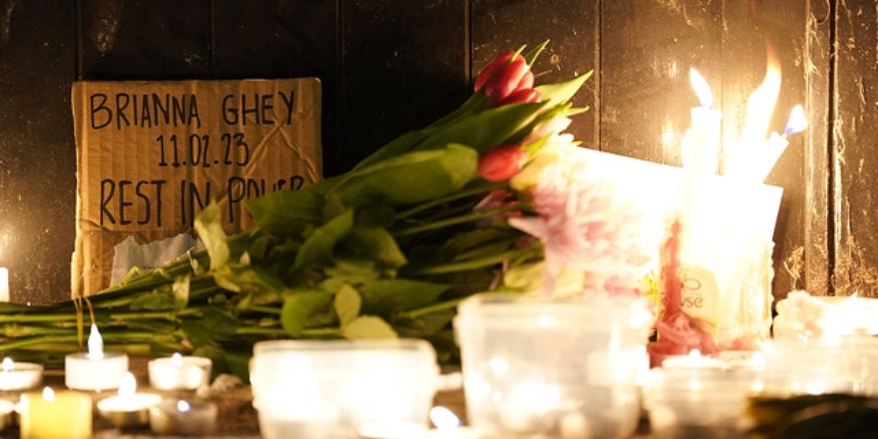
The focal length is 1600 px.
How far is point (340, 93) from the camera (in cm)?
136.8
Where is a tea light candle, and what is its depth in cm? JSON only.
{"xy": [95, 366], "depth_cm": 102.5}
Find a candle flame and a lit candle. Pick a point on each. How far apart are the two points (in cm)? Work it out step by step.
Candle flame: pixel (762, 103), depth ≈ 121.5 cm
Lit candle: pixel (703, 131), depth ≈ 111.7 cm
Difference across the image ≈ 6.7 cm
Depth difference = 121.5 − 111.7 = 9.8 cm
Straight-line distance = √(difference across the image² + depth difference²) = √(6.7² + 9.8²) = 11.9 cm
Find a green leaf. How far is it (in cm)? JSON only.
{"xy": [408, 177], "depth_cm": 99.2}
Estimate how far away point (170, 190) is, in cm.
135.8
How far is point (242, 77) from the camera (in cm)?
137.3
